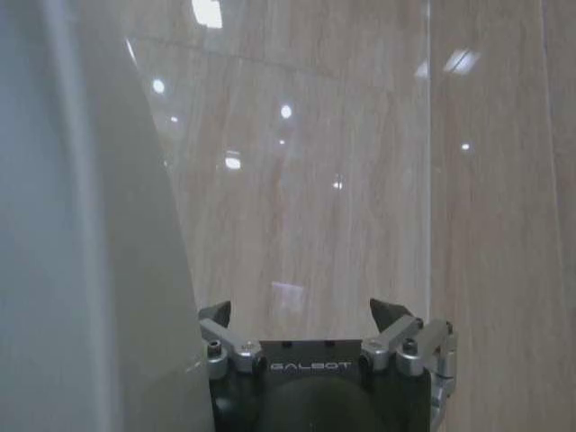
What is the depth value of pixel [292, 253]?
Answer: 0.551 meters.
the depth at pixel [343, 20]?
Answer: 0.644 meters.
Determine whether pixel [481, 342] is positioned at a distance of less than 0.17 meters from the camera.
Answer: No.
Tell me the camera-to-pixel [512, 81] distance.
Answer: 0.405 meters.
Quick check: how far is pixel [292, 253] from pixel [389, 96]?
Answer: 0.342 meters.
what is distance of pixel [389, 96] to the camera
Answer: 0.641 meters.
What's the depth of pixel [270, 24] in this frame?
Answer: 0.619 meters.
